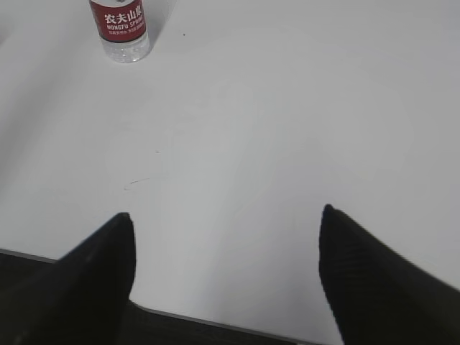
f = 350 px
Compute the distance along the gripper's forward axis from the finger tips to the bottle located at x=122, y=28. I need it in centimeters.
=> 38.9 centimeters.
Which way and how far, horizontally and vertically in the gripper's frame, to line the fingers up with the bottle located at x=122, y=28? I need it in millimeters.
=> Left 128 millimeters, up 38 millimeters.
